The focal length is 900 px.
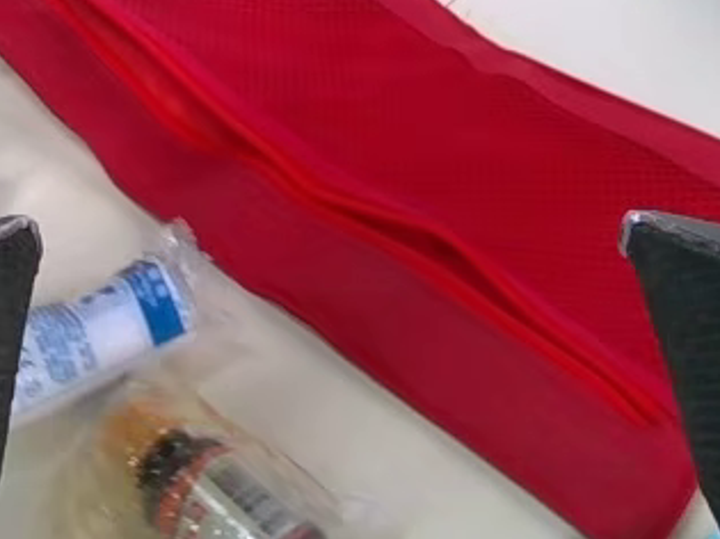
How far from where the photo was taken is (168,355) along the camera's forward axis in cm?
25.8

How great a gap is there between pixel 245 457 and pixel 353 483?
1.40 inches

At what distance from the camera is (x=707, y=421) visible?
0.094 m

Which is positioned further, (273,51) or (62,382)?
(273,51)

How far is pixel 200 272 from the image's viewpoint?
281 mm

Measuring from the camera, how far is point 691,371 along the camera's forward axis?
0.096m

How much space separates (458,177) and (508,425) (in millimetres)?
94

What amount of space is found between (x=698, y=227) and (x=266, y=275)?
0.635 ft

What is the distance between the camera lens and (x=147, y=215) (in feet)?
0.960

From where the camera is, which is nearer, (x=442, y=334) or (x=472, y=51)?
(x=442, y=334)

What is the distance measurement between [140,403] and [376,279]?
0.083 m

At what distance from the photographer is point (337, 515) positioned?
23.1 cm

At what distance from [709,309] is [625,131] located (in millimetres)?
270

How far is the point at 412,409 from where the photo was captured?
0.262 meters

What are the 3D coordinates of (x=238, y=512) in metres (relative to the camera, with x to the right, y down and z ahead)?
(-0.028, 0.056, 0.209)

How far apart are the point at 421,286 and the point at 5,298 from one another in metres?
0.197

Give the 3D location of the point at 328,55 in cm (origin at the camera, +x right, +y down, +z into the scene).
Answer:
(-1.3, -8.4, 34.8)

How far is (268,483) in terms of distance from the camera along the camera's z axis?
8.57 inches

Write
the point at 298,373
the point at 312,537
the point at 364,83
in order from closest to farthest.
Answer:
the point at 312,537, the point at 298,373, the point at 364,83

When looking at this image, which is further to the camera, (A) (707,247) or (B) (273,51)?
(B) (273,51)

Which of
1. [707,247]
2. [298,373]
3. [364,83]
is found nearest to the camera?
[707,247]

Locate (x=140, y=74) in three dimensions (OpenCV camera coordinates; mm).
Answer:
(-82, -73, 322)

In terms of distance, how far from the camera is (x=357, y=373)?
10.49 inches
